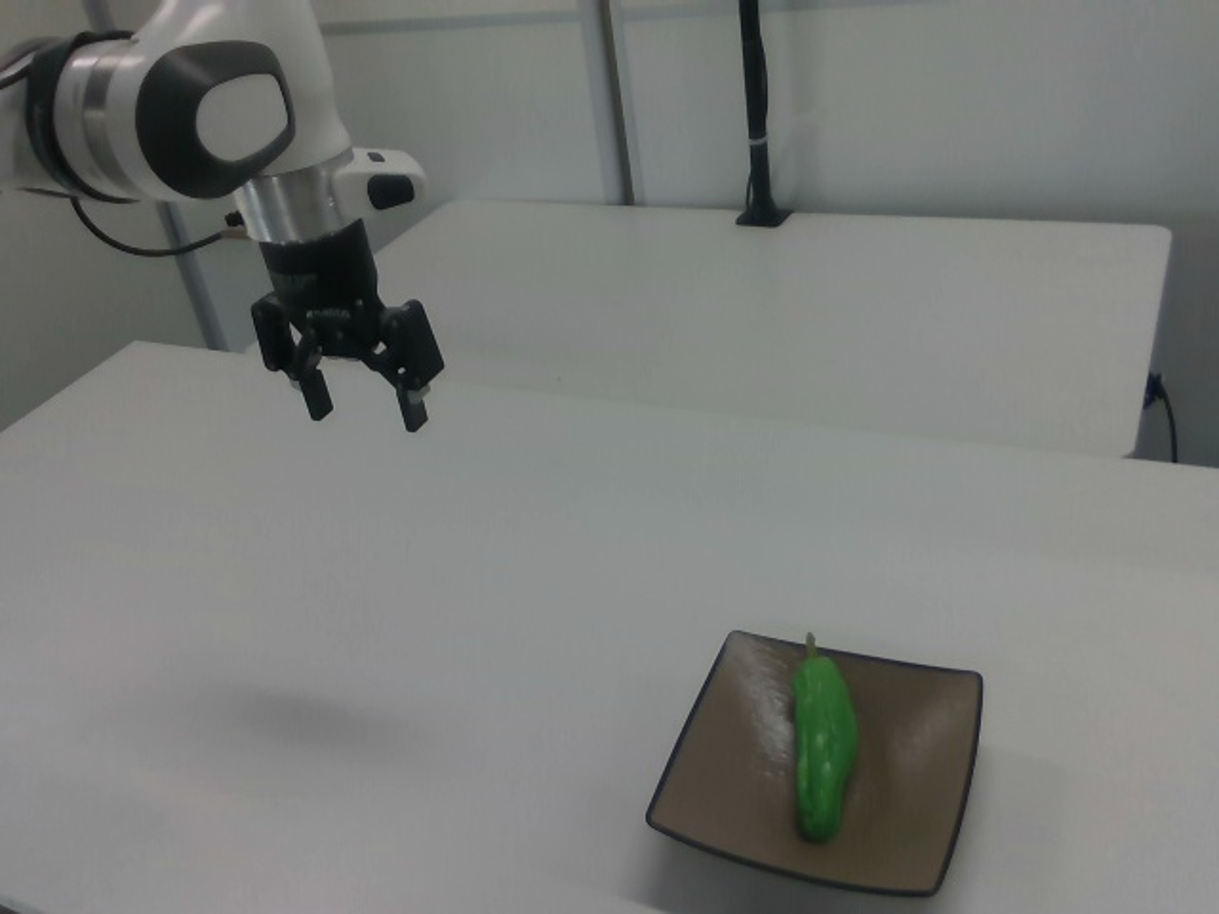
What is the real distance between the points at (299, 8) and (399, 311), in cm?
21.0
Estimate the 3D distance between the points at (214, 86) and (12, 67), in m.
0.148
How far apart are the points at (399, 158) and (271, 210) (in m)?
0.100
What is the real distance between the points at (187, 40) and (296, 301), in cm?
19.9
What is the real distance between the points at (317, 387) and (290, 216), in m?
0.179
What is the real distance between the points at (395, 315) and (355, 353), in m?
0.053
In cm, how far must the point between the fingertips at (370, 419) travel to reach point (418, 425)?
4.9
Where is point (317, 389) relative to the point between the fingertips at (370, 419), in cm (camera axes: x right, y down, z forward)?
-4.4, -2.5, 0.5
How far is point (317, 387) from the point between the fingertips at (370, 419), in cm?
5.1
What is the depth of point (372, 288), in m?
0.847
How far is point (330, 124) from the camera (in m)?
0.782
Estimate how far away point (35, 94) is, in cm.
70.0
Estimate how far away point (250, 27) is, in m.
0.714
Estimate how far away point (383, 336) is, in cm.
88.0
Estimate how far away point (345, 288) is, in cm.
82.7
